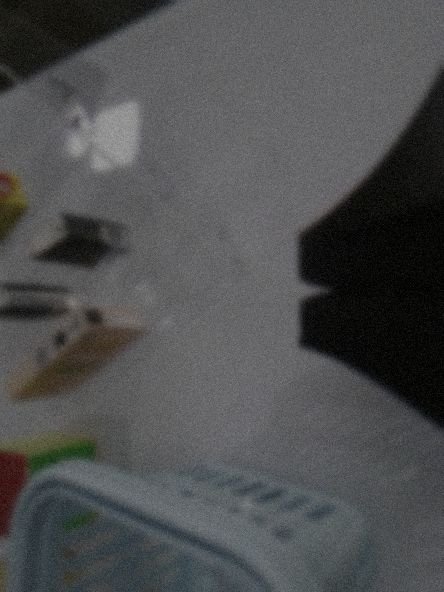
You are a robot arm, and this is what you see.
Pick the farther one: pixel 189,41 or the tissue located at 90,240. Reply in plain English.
Pixel 189,41, I'd say.
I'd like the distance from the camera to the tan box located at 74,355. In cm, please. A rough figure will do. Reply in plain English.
About 47 centimeters from the camera.
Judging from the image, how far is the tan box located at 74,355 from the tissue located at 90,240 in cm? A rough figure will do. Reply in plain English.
It comes to 14 centimeters.
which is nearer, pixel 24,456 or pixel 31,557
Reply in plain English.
The nearer one is pixel 31,557.
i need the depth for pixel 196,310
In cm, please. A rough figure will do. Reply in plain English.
Around 46 centimeters.
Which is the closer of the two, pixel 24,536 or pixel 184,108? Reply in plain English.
Should be pixel 24,536.
